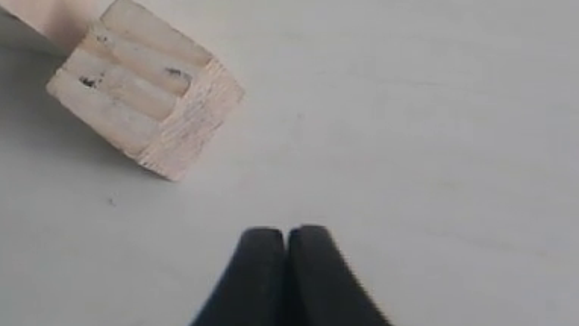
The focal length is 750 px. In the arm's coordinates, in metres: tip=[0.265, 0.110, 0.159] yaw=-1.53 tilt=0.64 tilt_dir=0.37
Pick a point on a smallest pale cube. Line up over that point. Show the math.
Smallest pale cube: pixel (152, 90)
Where the gripper would land: (379, 272)
Gap right in the image ≈ -0.080 m
Gap up in the image ≈ 0.065 m
Image right, in the arm's axes = (cos(yaw), sin(yaw)) = (cos(-1.53), sin(-1.53)) = (0.041, -0.999)
Image up, in the arm's axes = (-sin(yaw), cos(yaw)) = (0.999, 0.041)
Move = gap right * image right + gap up * image up = -0.080 * (0.041, -0.999) + 0.065 * (0.999, 0.041) = (0.062, 0.083) m
Target = tip + move = (0.265, 0.110) + (0.062, 0.083) = (0.327, 0.193) m
Distance to move = sqrt(0.062^2 + 0.083^2) = 0.104 m
Lined up already (within 0.02 m)? 0.104 >= 0.02, so no
